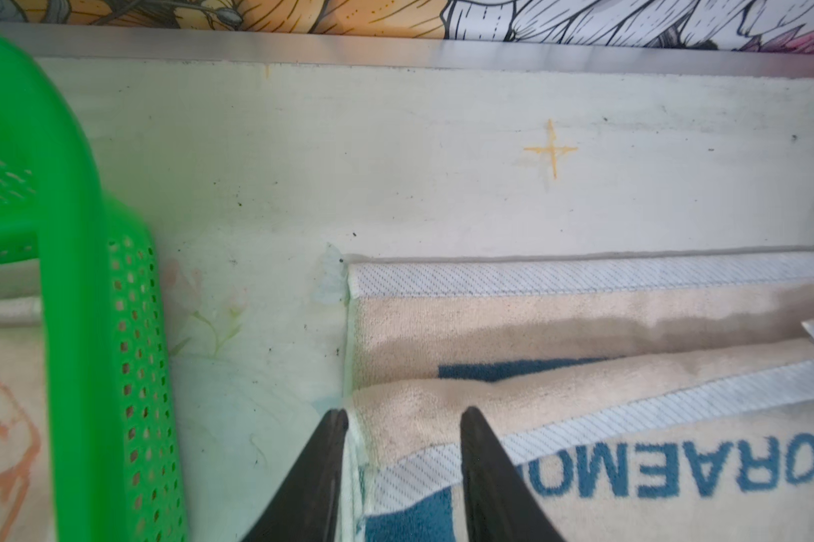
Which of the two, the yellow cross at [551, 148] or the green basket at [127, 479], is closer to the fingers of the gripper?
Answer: green basket
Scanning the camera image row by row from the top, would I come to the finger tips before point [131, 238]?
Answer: no
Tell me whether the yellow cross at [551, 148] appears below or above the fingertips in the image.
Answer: above
